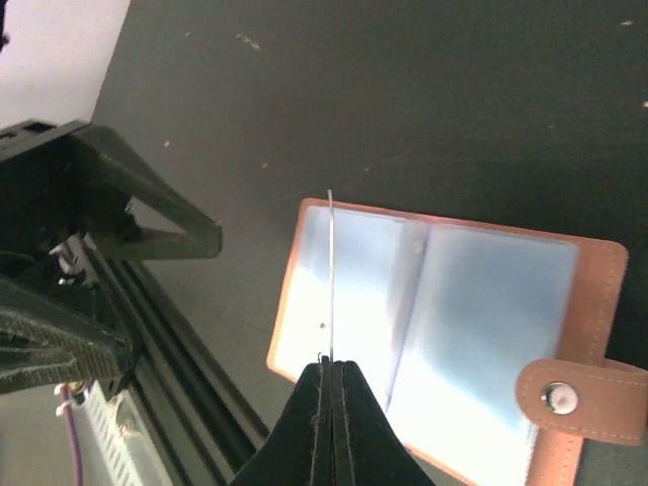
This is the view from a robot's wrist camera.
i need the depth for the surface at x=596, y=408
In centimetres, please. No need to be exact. The depth is 12 centimetres.
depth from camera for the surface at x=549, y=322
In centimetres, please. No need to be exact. Depth: 14 centimetres.
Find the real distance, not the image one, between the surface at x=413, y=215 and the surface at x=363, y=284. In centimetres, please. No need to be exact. Roughly 4 centimetres in a straight line.
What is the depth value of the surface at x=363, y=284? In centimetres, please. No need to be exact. Approximately 20 centimetres.
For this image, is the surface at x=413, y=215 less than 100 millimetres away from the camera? No
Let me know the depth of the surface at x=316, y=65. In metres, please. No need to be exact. About 0.26 metres.
